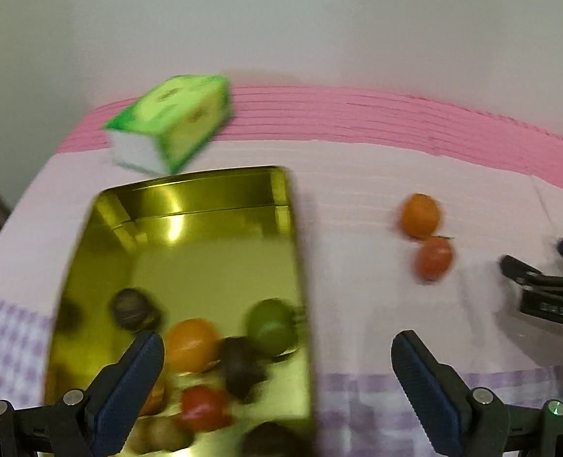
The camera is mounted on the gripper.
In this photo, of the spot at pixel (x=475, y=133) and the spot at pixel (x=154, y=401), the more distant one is the spot at pixel (x=475, y=133).
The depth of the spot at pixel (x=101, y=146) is 0.373 meters.
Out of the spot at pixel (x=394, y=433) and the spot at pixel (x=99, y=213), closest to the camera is the spot at pixel (x=394, y=433).
